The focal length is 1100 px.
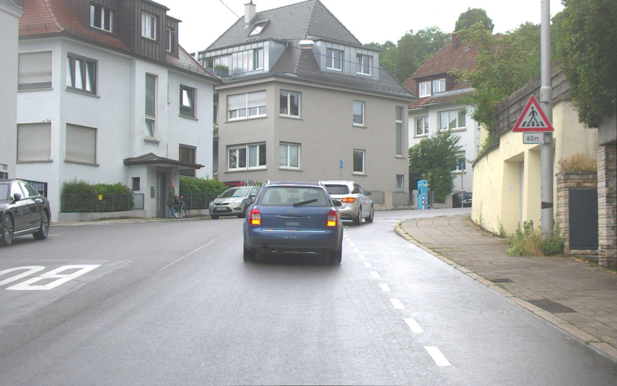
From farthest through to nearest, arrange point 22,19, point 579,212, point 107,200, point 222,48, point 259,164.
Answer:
point 222,48
point 259,164
point 107,200
point 22,19
point 579,212

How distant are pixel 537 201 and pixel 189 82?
3252 cm

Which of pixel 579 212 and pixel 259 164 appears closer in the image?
pixel 579 212

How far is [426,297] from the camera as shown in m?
14.2

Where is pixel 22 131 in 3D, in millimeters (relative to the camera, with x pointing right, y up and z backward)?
(-9958, 2020, -38686)

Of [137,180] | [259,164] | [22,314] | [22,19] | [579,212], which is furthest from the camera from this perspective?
[259,164]

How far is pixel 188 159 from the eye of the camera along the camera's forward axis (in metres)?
55.0

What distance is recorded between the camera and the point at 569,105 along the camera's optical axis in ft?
72.2

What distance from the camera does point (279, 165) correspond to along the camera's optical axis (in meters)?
63.6

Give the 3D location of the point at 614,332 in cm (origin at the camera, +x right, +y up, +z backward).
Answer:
(307, -141, -1097)

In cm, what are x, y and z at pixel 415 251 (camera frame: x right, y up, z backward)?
(230, -131, -2322)

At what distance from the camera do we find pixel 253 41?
7311 cm

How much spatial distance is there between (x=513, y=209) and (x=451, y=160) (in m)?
44.8

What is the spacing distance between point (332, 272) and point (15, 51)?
2372 centimetres

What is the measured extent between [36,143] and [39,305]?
35.2 m

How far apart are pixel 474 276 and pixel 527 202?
1086 cm

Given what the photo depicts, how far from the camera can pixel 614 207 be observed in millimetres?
18541

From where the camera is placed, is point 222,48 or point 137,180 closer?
point 137,180

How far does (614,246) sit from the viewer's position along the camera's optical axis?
18.4m

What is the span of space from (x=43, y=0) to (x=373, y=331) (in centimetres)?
3988

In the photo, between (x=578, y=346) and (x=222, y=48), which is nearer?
(x=578, y=346)

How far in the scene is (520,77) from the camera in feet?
107

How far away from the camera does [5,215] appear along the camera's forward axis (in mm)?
23935
